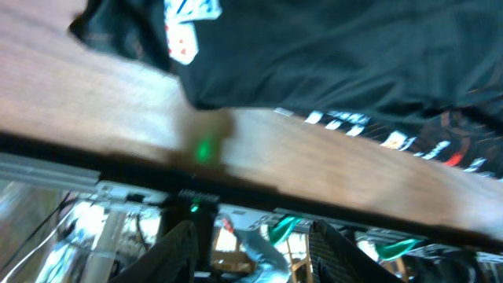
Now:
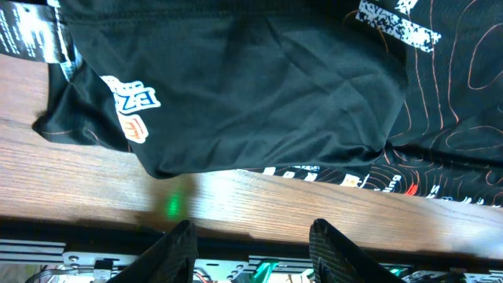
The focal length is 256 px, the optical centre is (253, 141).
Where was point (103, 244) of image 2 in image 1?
[135, 179]
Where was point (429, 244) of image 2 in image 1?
[450, 219]
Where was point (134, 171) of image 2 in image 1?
[171, 103]
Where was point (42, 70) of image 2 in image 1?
out of view
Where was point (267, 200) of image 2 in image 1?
[304, 153]
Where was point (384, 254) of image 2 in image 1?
[403, 224]
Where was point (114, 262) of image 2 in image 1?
[143, 199]
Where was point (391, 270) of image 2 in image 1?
[406, 240]
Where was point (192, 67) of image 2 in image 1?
out of view
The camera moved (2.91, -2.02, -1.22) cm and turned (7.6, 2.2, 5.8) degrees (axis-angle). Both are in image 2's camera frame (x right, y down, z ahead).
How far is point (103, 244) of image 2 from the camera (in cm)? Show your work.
Match in image 1: (135, 179)
Lens distortion: small
With the camera's turn undone = (135, 179) rotated by (-7.6, -2.2, -5.8) degrees = (125, 229)
Parallax in x = 125 − 103 = 22 px
Pixels from centre = 125 − 253 = -128 px
Depth = (focal length × move right − pixels from centre × move ahead) / parallax = (256 × 2.91 − (-128) × (-1.22)) / 22 = (744.96 − 156.16) / 22 = 588.8 / 22 = 26.8 cm
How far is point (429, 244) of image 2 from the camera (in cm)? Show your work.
Match in image 1: (450, 219)
Lens distortion: small
With the camera's turn undone = (450, 219) rotated by (-7.6, -2.2, -5.8) degrees = (452, 234)
Parallax in x = 452 − 429 = 23 px
Pixels from centre = 452 − 253 = 199 px
Depth = (focal length × move right − pixels from centre × move ahead) / parallax = (256 × 2.91 − 199 × (-1.22)) / 23 = (744.96 − (-242.78)) / 23 = 987.74 / 23 = 42.9 cm
